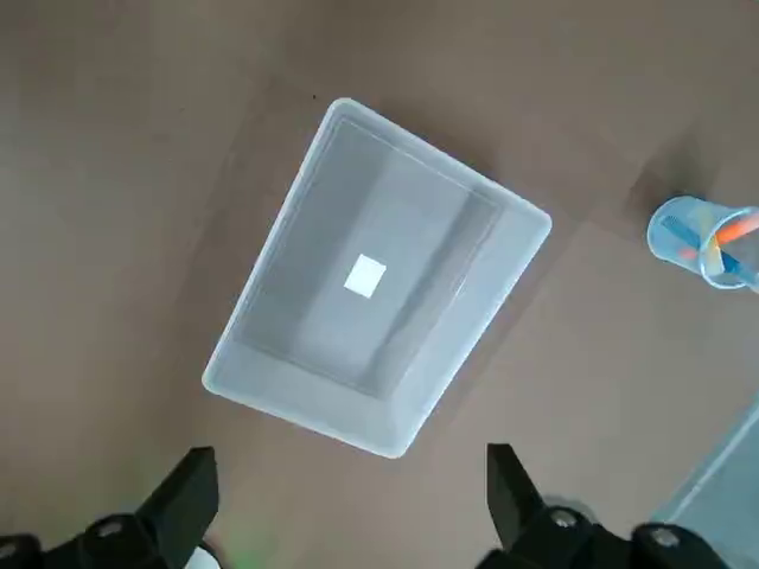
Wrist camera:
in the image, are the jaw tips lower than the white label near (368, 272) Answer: yes
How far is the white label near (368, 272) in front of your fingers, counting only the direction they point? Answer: 0.405 m
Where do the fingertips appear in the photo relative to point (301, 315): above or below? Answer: below
